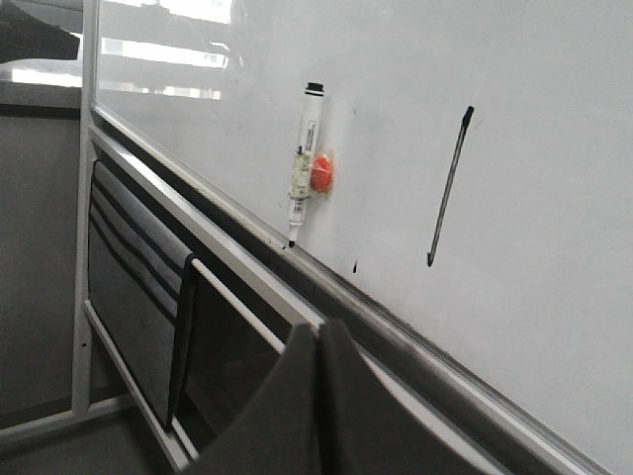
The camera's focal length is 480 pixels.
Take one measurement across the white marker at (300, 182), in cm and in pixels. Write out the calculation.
Physical span ~ 14.4 cm
Opposite edges: (291, 247), (315, 83)
Apparent span = sqrt((315 - 291)**2 + (247 - 83)**2) = 166 px
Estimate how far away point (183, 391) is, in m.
0.678
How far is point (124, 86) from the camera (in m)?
0.725
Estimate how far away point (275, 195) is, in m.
0.455
